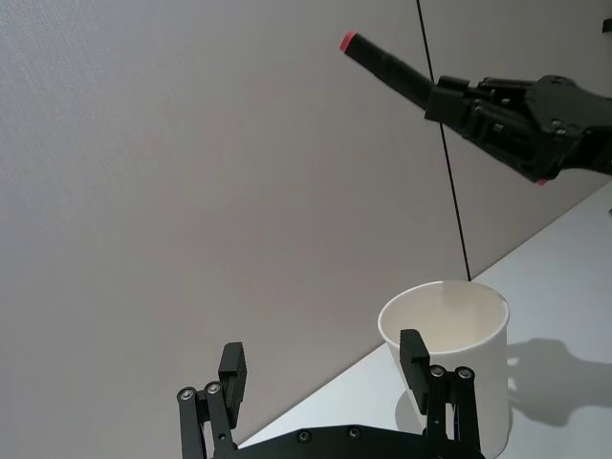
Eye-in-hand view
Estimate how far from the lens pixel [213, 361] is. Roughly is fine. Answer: 34 cm
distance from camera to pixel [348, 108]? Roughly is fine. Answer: 38 cm
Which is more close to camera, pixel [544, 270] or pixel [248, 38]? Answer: pixel [248, 38]
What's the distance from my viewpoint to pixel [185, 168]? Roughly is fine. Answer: 31 cm
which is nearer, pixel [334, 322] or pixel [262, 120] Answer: pixel [262, 120]
